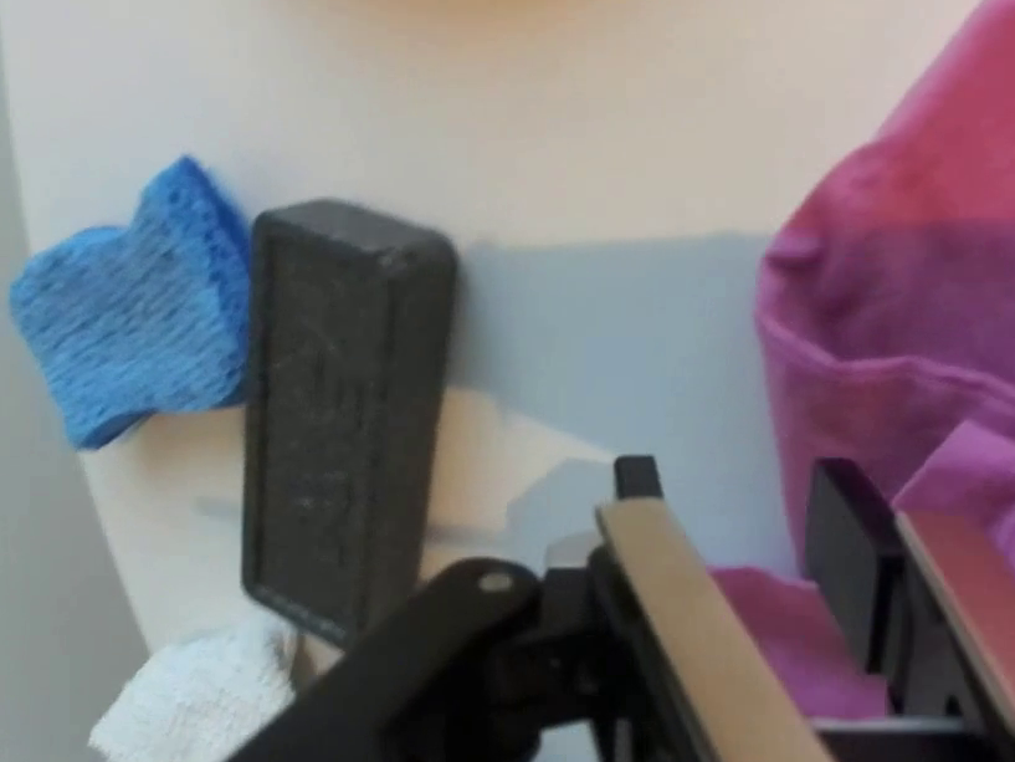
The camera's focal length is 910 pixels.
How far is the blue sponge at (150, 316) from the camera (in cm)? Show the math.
Actual size ≈ 6.5 cm
Edges: (108, 225), (194, 410)
Size in pixels = √((194 − 108)² + (410 − 225)²) = 204 px
Distance from the camera = focal length × actual size ÷ size in pixels = 910 × 6.5 ÷ 204 = 29.0 cm
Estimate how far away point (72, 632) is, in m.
0.52
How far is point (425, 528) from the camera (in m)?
0.28
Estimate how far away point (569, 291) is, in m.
0.24
